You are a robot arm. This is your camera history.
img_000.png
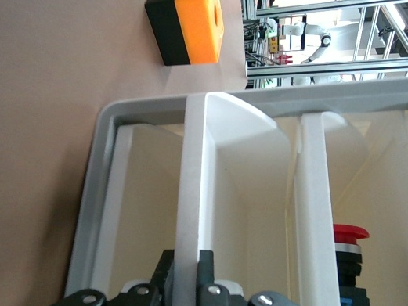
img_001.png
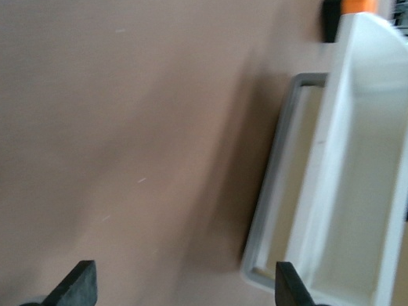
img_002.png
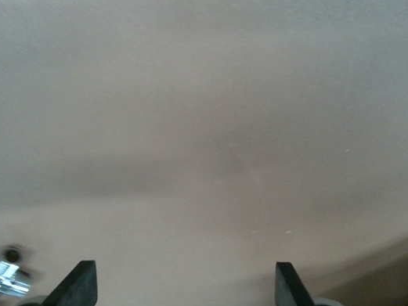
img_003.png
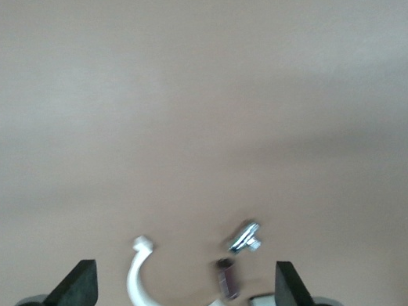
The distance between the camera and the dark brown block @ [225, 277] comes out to 479 mm.
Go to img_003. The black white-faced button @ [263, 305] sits 491 mm from the camera.
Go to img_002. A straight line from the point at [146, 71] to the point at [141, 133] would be 46 mm long.
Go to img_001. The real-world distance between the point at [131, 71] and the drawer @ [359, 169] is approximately 303 mm.
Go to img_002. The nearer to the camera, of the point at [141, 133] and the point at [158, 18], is the point at [158, 18].
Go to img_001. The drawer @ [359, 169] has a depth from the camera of 365 mm.
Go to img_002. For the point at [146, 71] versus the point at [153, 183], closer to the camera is the point at [146, 71].
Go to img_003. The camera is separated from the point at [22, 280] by 503 mm.
